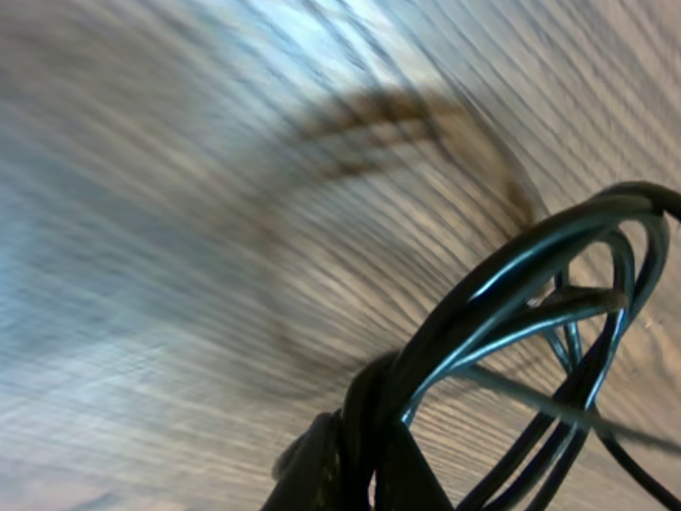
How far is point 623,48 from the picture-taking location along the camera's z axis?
14.6 cm

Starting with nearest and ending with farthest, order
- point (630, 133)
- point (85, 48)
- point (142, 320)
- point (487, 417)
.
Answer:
point (85, 48)
point (142, 320)
point (630, 133)
point (487, 417)

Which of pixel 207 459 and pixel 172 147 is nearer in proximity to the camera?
pixel 172 147

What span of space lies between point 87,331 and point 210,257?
3.7 cm

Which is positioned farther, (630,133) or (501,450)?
(501,450)

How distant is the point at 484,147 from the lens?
0.147 metres

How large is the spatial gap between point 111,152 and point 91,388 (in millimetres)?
69

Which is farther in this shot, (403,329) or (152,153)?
(403,329)

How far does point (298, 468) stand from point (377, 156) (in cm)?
8.8

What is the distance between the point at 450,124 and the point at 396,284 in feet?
0.173

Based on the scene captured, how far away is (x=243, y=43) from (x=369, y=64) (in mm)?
31

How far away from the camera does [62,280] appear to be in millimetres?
124

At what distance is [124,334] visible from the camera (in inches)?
5.39

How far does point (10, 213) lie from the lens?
0.113 m

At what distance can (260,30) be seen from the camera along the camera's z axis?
11.1 centimetres

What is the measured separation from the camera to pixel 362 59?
0.122m

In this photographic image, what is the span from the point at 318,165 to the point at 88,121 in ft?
0.174

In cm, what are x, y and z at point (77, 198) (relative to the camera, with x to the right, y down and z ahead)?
(-5.9, -1.3, 11.6)

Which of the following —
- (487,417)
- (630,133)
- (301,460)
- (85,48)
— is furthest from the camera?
(487,417)

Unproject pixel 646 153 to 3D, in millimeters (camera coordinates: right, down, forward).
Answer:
(108, -36, 171)

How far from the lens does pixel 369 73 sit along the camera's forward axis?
12.4cm

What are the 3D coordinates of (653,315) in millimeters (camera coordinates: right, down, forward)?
(147, 28, 225)

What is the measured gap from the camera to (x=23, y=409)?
0.138 m
